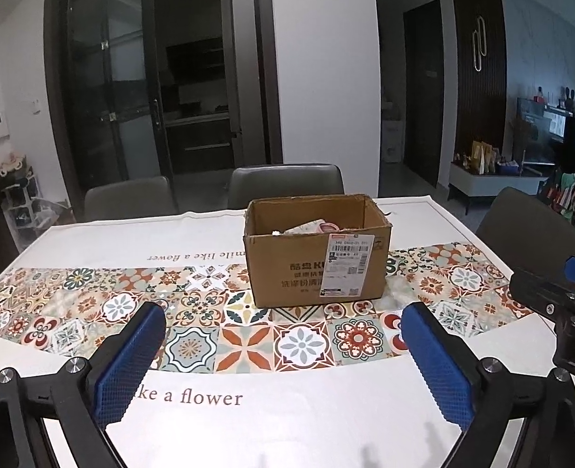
Operator: does the point at (136,229) sit further than 20 in away from the lens
True or false?
Robot: true
Operator: Depth reading at the point at (123,206) in inches?
Robot: 35.3 in
Operator: The point at (481,28) is how far from the camera in inches?
Robot: 66.6 in
Operator: What's the depth to the point at (144,364) in inches?
Robot: 3.7 in
